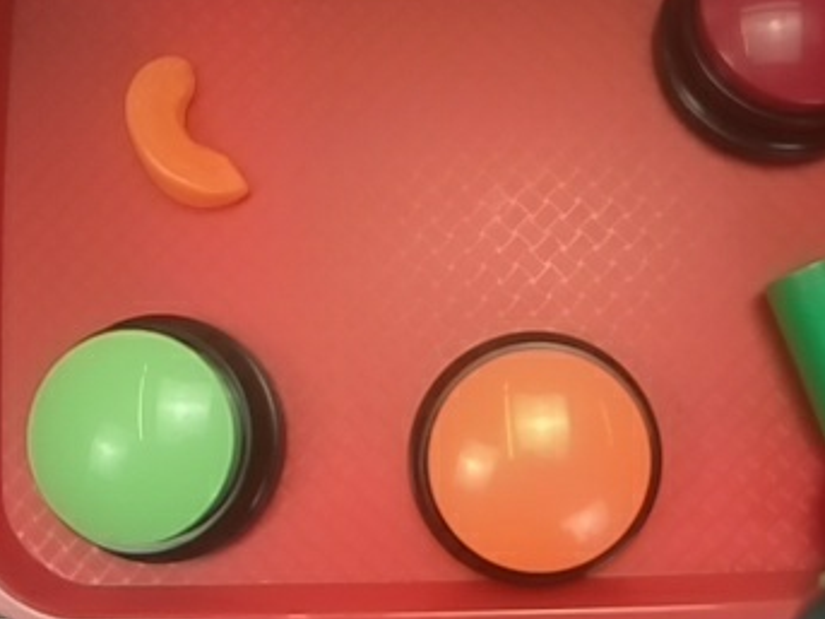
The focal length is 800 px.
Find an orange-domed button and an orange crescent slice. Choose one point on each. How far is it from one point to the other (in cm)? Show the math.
Orange-domed button: pixel (537, 454), depth ~ 26.6 cm
Orange crescent slice: pixel (176, 136), depth ~ 29.8 cm
Difference in the image plane ~ 18.1 cm
Depth difference = 29.8 - 26.6 = 3.2 cm
Distance = sqrt(difference in the image plane**2 + depth difference**2) = sqrt(18.1**2 + 3.2**2) = 18.4 cm
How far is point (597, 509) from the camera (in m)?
0.268
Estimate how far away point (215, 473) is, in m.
0.275
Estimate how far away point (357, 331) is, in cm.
30.8
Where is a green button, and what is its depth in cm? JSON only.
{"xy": [147, 439], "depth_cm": 27.1}
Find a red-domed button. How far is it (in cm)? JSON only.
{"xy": [787, 20], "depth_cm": 27.3}
